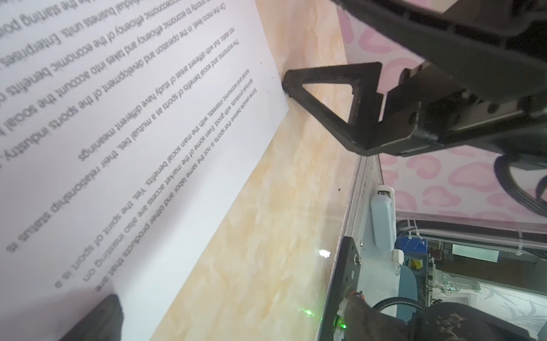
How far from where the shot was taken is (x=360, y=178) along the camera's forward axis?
1.365 ft

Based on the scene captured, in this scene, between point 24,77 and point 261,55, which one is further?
point 261,55

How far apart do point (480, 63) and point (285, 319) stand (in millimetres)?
200

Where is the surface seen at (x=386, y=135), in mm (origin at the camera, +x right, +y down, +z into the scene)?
(74, -23, 186)

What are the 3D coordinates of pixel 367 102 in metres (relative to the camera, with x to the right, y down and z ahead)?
(0.070, -0.049, 0.209)

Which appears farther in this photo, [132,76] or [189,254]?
[189,254]

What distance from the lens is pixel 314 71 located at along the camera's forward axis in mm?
202

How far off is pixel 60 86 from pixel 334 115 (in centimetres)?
17.5

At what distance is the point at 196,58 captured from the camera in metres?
0.121

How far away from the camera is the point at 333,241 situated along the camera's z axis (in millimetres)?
316

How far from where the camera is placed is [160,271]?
0.107 m

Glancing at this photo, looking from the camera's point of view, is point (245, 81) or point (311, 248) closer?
point (245, 81)

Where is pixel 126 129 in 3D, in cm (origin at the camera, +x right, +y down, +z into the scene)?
(-5.8, -1.5, 9.1)

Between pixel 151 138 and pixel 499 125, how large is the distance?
16.0 cm

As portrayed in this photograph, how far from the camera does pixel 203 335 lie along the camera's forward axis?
133 millimetres

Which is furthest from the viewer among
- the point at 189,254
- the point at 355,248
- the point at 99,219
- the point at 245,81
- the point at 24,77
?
the point at 355,248

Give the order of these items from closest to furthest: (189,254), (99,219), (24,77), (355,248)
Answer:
(24,77)
(99,219)
(189,254)
(355,248)

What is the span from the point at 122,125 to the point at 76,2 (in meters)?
0.041

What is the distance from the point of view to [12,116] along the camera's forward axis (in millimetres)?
61

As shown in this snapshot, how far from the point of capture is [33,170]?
65mm

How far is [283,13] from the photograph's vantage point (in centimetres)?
19.6

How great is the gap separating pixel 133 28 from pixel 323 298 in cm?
29.2

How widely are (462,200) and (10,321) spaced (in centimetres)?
65.4
